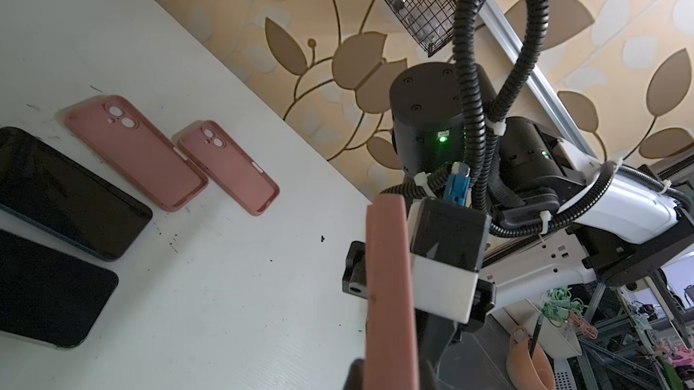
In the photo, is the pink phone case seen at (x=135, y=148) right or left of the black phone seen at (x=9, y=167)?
right
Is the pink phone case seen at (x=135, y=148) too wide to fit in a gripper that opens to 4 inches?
no
